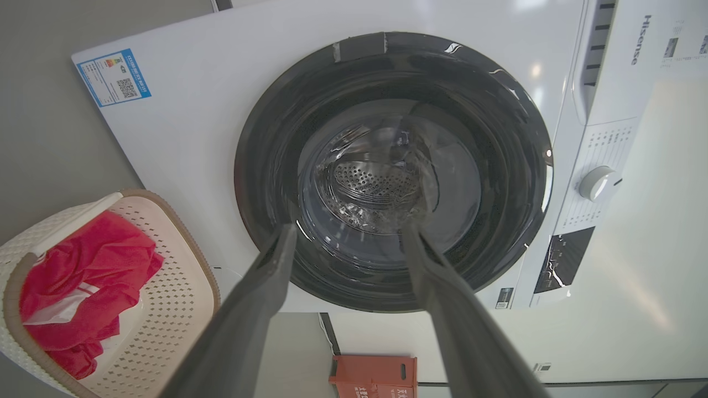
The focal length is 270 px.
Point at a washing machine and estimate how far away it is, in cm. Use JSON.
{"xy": [343, 118], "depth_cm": 38.5}
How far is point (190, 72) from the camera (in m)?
0.36
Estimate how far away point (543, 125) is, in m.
0.34
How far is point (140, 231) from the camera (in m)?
0.42
